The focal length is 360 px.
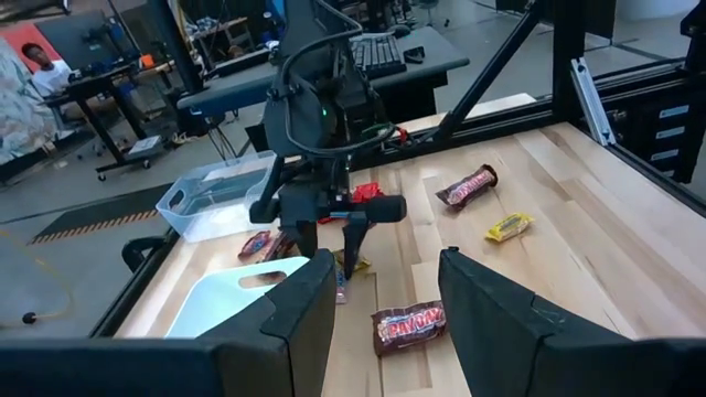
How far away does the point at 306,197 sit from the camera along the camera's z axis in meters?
0.365

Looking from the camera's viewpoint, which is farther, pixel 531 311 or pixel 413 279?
pixel 413 279

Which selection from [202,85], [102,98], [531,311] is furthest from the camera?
[102,98]

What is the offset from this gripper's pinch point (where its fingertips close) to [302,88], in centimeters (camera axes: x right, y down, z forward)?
(-6.0, -12.4, 22.3)

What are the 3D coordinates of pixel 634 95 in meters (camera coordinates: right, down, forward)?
(0.472, -0.180, 0.598)

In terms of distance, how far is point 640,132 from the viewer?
0.627 m

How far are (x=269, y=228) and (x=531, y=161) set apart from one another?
430 millimetres

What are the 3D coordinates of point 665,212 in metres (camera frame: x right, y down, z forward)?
(0.349, 0.012, 0.399)

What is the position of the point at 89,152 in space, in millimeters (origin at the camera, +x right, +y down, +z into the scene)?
(-3545, -655, 4713)

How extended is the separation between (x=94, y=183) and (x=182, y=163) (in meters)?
1.086

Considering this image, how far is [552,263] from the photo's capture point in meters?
0.384

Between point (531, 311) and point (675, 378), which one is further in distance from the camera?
point (531, 311)

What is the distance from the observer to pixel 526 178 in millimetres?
521

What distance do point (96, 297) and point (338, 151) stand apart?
2.344 meters

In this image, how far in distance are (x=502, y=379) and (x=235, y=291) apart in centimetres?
37.6

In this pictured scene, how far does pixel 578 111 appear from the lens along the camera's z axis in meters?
0.600

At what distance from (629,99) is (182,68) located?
102.4 cm

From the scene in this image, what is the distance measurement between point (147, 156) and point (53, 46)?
1199 mm

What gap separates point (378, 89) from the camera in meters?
0.934

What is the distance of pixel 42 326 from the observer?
1960 mm

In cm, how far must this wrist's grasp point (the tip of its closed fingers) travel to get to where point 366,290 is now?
32.3

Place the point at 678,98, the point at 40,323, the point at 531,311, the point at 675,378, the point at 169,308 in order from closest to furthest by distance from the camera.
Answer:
the point at 675,378
the point at 531,311
the point at 169,308
the point at 678,98
the point at 40,323

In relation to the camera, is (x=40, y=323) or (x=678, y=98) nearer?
(x=678, y=98)

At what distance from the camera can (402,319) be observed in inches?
13.48

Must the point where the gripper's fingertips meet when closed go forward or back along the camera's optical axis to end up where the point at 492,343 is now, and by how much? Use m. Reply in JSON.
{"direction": "back", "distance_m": 0.037}

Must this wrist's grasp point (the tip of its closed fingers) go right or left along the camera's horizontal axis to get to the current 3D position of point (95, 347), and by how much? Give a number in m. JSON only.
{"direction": "left", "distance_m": 0.036}

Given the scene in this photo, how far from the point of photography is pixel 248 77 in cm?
100.6
